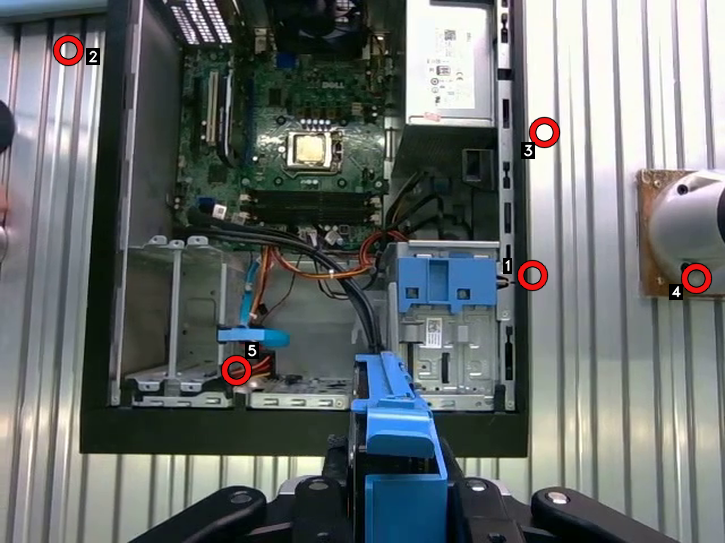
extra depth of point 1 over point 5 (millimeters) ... 177
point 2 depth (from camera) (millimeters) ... 553
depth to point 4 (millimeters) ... 512
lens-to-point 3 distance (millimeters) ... 562
